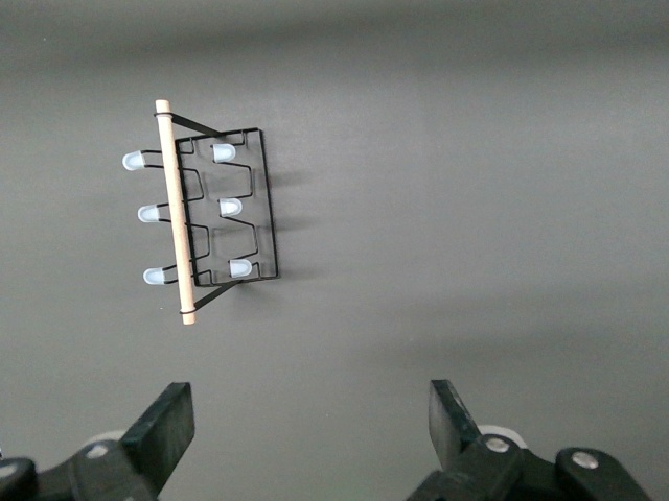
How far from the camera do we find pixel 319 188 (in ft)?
1.999

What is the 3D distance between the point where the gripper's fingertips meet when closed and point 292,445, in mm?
567

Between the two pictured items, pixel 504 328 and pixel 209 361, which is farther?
pixel 209 361

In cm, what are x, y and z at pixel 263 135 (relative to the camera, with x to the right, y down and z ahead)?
(-11.0, -17.9, 60.5)

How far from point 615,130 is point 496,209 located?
195 millimetres

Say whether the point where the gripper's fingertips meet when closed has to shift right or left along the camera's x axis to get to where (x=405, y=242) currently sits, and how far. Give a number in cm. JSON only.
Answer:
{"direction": "right", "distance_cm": 11.2}

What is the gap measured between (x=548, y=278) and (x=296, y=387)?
42.5 centimetres

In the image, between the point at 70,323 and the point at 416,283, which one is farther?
the point at 70,323

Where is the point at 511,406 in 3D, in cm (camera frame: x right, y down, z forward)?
(27.3, 23.9, 63.3)

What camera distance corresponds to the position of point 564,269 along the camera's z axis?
0.600 meters

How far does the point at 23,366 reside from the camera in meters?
0.683

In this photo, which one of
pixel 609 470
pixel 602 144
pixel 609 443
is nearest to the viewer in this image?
pixel 609 470

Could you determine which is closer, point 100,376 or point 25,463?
point 25,463

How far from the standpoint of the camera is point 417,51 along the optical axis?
574 millimetres

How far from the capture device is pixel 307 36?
58.1 centimetres

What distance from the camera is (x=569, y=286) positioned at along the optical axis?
23.72 inches

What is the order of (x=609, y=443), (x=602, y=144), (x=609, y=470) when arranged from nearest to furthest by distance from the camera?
(x=609, y=470) → (x=602, y=144) → (x=609, y=443)

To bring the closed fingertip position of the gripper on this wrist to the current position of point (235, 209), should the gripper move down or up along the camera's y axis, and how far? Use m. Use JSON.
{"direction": "up", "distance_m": 0.115}

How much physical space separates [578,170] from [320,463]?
60.8 cm

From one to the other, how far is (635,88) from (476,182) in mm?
248

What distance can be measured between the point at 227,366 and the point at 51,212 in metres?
0.375

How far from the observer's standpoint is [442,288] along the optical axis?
2.021 ft

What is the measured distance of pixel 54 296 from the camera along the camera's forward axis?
0.662 m

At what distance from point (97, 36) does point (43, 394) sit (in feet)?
1.941

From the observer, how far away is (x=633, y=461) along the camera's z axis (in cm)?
63.1

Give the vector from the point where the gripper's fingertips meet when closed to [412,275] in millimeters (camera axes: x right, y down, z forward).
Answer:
(124, -32, 452)

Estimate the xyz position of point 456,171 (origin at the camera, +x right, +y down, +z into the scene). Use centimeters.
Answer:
(17.3, -12.2, 59.2)
